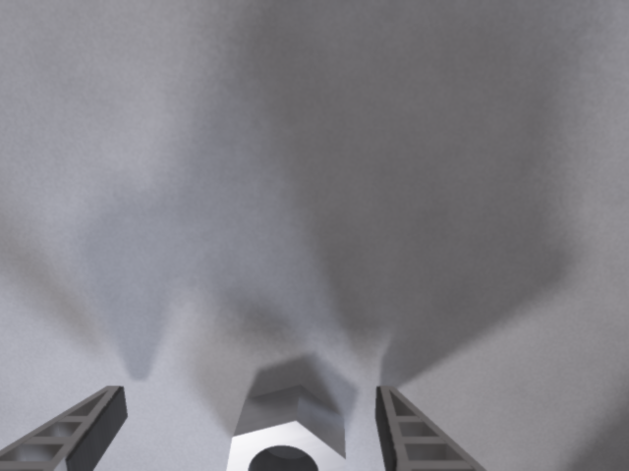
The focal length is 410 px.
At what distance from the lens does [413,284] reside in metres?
0.095

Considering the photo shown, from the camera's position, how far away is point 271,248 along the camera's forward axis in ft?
0.311

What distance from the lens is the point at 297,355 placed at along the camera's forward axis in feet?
0.332

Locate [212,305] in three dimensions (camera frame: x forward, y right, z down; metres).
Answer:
(0.099, -0.024, 0.017)

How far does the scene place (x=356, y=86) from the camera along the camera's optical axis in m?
0.085

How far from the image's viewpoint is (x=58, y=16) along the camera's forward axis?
0.084 m

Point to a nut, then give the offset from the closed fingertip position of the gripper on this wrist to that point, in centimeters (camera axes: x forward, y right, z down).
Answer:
(288, 426), offset (-0.7, 0.9, 0.3)

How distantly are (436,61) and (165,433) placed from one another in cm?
11.1

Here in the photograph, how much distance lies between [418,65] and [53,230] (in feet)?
0.289

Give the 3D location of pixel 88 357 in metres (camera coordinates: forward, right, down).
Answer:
(0.104, -0.056, 0.030)

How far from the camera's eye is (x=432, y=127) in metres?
0.086

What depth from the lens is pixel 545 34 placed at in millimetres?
81

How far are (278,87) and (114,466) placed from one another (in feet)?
0.351

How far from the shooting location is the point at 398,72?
8.4 cm
